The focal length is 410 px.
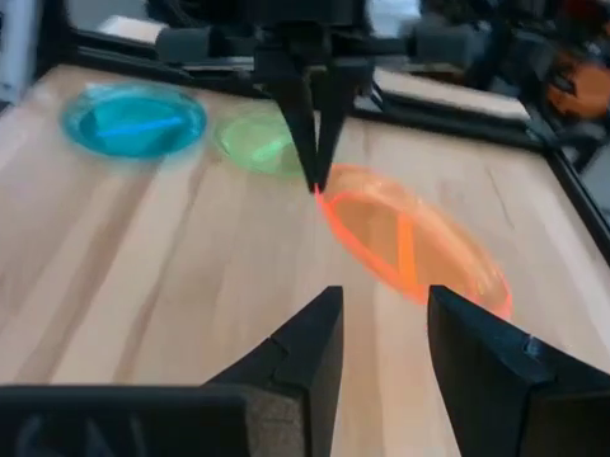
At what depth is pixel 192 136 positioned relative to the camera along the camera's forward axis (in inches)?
19.72

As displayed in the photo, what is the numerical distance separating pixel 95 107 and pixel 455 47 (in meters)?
0.437

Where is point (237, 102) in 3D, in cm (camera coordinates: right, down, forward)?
(-9.2, -17.4, 58.0)

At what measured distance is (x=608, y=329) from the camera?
393 millimetres

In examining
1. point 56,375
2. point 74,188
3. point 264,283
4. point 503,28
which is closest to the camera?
point 56,375

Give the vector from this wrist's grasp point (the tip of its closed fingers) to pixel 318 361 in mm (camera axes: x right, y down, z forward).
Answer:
(-19, 2, -42)

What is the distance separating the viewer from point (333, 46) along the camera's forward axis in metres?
0.253

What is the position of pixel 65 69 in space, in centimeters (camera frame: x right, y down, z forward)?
(-31.2, -20.9, 57.1)

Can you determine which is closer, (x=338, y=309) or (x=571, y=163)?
(x=338, y=309)

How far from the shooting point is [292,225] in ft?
1.410

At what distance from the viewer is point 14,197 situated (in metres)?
0.403

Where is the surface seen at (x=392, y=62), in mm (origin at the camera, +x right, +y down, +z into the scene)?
(55, -104, 254)

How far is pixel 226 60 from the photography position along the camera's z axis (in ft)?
0.862

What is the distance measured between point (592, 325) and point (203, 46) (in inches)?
17.09

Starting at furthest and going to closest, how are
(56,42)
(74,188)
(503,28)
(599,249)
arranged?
(503,28) → (56,42) → (599,249) → (74,188)

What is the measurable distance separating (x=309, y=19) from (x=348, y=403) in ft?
0.850

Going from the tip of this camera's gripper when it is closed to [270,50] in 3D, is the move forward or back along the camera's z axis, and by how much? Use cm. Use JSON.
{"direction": "forward", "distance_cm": 14.9}

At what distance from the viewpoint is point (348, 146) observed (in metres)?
0.548

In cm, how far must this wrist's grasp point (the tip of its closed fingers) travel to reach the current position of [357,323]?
26.0

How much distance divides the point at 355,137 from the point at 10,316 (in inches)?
16.54

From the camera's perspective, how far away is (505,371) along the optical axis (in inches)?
2.44

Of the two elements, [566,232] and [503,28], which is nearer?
[566,232]

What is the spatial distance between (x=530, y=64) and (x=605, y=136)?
729 millimetres

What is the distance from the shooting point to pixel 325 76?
26.0cm

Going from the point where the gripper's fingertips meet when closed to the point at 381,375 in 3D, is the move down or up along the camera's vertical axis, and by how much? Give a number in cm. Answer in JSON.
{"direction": "down", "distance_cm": 9.9}

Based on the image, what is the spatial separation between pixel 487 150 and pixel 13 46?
2.050 ft

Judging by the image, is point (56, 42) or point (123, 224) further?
point (56, 42)
